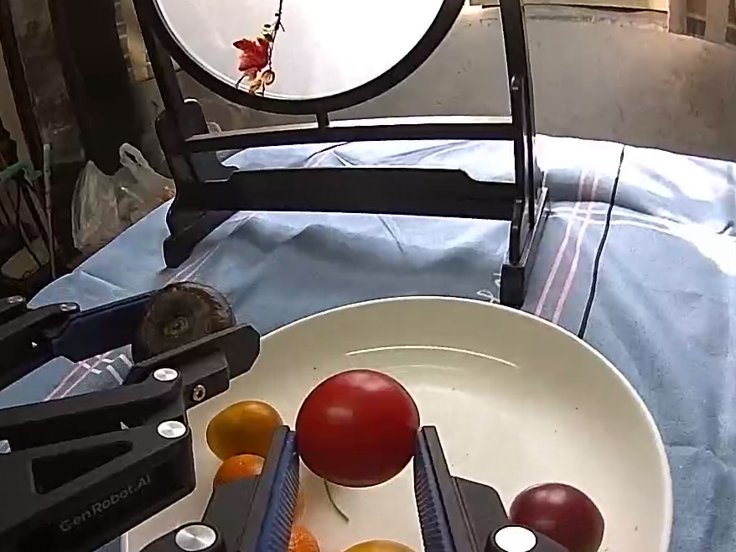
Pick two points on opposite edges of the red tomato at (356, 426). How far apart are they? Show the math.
Physical span ≈ 2.8 cm
Edge pixels: (344, 485), (369, 370)
Apparent span = √((369 − 344)² + (485 − 370)²) = 118 px
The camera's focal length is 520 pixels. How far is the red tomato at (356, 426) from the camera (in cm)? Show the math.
Distance = focal length × physical span / apparent span = 520 × 2.8 / 118 = 12.3 cm
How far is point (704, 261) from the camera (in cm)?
34.1
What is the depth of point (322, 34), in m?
0.370
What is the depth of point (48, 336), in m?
0.161
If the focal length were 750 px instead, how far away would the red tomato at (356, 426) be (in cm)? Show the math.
Distance = focal length × physical span / apparent span = 750 × 2.8 / 118 = 17.8 cm
